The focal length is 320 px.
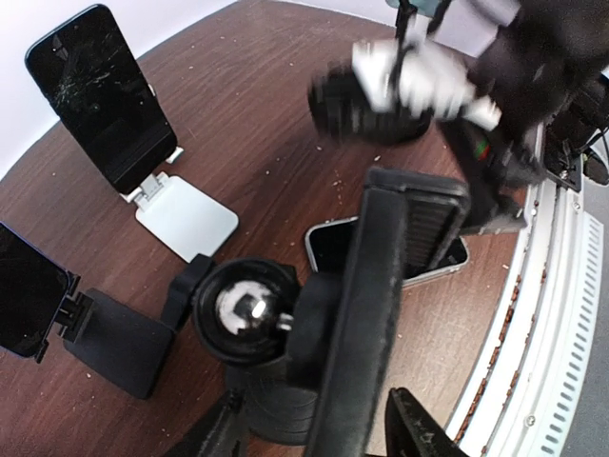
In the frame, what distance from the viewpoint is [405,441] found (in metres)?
0.063

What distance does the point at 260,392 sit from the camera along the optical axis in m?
0.230

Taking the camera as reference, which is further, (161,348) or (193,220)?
(193,220)

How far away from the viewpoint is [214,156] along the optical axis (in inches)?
14.08

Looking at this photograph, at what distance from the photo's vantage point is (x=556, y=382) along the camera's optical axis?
0.224 metres

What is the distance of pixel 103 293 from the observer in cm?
26.8

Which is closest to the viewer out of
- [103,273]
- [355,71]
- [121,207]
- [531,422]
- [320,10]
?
[355,71]

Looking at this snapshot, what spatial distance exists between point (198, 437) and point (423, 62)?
0.561 ft

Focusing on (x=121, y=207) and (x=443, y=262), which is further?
(x=121, y=207)

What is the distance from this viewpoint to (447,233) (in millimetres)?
87

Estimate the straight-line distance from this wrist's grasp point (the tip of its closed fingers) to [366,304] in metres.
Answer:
0.055

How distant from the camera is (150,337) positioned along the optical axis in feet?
0.817

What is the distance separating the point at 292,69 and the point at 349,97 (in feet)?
1.234

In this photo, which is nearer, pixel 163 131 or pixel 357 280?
pixel 357 280

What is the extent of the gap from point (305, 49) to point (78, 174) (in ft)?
1.336

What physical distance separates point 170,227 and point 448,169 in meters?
0.315

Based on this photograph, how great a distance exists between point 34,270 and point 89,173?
0.836 ft

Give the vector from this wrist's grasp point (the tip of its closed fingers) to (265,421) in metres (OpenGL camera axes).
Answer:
(-0.037, -0.089, -0.126)

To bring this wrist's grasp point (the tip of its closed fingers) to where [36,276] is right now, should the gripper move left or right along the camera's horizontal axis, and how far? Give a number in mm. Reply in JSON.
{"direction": "left", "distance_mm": 183}

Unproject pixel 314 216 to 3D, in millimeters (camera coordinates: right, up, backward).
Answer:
(2, 21, -315)

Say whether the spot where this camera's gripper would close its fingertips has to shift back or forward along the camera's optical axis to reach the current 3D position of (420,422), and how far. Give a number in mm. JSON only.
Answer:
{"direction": "back", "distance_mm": 26}

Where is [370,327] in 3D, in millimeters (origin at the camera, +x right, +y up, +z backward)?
(10, -16, -55)

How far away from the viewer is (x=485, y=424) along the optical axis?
0.215 m

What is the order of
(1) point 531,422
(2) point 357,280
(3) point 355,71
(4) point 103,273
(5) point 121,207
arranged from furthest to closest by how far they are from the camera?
(5) point 121,207, (4) point 103,273, (1) point 531,422, (3) point 355,71, (2) point 357,280

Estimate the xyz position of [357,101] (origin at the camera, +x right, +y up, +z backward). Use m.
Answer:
(0.020, 0.060, -0.131)

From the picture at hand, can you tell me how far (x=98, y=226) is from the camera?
12.31 inches

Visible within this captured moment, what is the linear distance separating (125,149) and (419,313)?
0.283 metres
